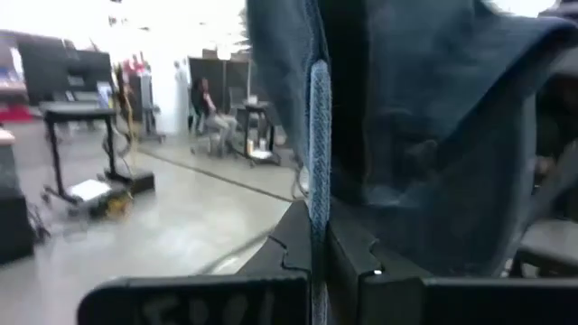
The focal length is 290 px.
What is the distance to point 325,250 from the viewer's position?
0.09 m

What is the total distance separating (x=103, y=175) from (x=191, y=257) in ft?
6.07

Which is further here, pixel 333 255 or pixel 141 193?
pixel 141 193

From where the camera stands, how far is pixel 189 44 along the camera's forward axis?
5.40 m

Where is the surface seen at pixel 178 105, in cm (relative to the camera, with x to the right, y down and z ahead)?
(-219.7, -116.4, 566.0)

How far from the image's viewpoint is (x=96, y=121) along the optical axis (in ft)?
8.87

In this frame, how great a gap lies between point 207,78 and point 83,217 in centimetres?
313.2

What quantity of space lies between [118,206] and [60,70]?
132.1cm

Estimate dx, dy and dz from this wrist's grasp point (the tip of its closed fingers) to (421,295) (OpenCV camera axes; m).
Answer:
(0.007, -0.001, -0.070)

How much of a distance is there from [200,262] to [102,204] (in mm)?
1365

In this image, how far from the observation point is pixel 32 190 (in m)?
2.96

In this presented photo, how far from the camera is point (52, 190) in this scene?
2.93 m

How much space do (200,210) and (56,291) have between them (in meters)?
1.37

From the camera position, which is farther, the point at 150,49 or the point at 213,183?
the point at 150,49

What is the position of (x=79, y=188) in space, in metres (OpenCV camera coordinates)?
(-2.132, 0.232, 2.903)

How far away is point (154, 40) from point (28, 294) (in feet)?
15.66

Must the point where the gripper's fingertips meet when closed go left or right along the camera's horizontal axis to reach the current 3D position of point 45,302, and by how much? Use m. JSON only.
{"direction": "left", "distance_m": 1.468}

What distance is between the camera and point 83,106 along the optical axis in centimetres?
260.5

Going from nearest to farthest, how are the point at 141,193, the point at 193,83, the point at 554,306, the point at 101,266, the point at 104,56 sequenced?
the point at 554,306 < the point at 101,266 < the point at 104,56 < the point at 141,193 < the point at 193,83

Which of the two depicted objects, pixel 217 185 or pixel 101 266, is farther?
pixel 217 185

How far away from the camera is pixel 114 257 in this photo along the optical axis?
2166 millimetres

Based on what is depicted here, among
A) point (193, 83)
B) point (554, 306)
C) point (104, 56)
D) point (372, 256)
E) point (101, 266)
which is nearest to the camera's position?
point (554, 306)

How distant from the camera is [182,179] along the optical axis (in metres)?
3.87

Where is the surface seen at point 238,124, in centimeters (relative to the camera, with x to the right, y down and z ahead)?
(-87.6, -68.2, 487.0)

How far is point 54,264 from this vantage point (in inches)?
80.59

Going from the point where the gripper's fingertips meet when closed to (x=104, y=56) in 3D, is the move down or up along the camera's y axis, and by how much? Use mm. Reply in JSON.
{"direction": "up", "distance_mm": 1021}

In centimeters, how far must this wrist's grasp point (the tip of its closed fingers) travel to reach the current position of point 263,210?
307.8
